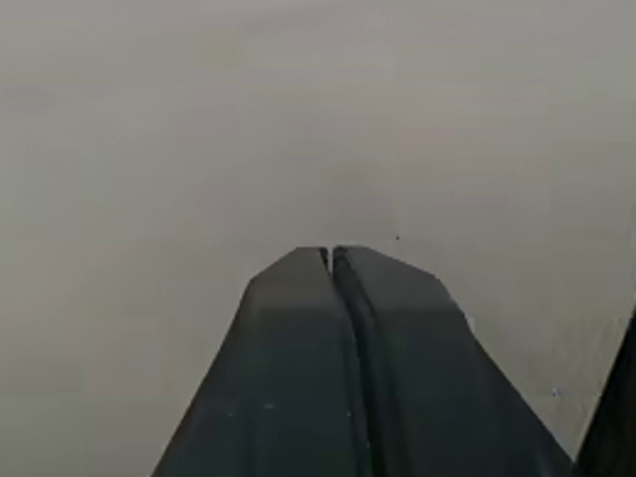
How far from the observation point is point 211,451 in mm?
67

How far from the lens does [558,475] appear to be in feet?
0.215

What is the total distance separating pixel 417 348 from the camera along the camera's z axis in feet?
0.237

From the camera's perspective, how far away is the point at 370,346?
7.2 centimetres

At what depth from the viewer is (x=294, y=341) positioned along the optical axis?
73mm

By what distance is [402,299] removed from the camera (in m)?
0.078

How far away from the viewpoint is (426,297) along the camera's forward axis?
0.078 m

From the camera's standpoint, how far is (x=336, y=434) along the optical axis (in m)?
0.065
